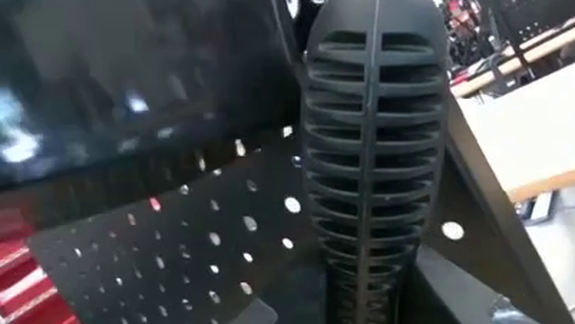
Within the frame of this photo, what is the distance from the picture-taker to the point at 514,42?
6.126 feet

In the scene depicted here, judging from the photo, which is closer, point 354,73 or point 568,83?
point 354,73

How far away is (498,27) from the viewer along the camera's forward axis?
1.874m

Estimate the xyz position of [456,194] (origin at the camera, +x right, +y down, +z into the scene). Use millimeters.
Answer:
(46, 9, 122)

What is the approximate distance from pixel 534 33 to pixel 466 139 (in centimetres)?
200.6

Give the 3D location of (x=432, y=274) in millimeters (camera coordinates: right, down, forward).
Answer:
(27, 21, 82)

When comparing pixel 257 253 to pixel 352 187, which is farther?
pixel 257 253

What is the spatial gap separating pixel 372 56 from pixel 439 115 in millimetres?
15

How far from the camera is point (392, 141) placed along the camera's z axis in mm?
76

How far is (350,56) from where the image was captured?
74 millimetres

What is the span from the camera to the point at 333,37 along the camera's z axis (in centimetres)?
7.6

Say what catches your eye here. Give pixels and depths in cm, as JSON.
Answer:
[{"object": "black-handled screwdriver", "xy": [372, 131], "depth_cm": 7.5}]

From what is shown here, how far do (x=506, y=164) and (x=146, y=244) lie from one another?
674 mm

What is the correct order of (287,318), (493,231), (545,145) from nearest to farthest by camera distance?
(287,318) < (493,231) < (545,145)

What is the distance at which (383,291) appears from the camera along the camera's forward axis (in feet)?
0.285

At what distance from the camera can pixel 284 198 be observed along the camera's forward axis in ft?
0.514

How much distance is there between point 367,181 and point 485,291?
0.027 metres

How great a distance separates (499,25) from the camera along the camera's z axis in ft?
6.148
